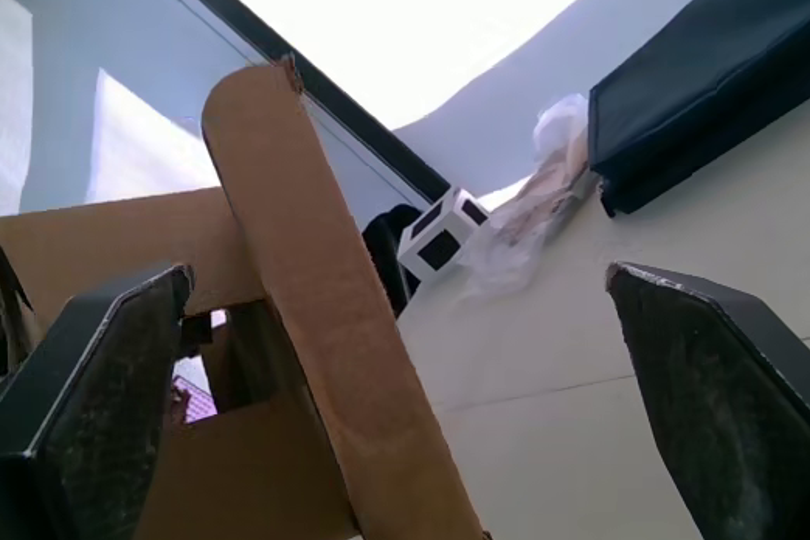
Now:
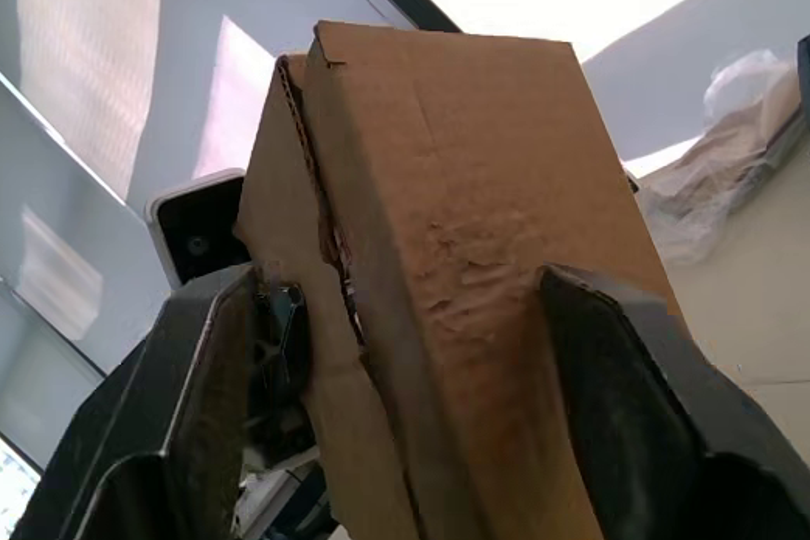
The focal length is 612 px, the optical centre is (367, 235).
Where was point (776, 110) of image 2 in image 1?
[579, 149]
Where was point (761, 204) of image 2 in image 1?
[570, 231]
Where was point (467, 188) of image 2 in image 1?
moved
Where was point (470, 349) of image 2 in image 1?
moved
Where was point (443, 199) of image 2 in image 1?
moved
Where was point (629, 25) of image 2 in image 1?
[474, 72]
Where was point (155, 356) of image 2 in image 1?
on the gripper
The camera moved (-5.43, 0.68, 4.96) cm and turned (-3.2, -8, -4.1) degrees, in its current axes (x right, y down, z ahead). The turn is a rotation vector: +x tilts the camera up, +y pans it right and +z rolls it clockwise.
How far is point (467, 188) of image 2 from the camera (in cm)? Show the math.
In image 1: it moved, so can't triangulate
Depth ~ 9.7 cm
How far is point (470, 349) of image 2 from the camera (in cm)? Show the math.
In image 1: it moved, so can't triangulate
Depth ~ 9.0 cm
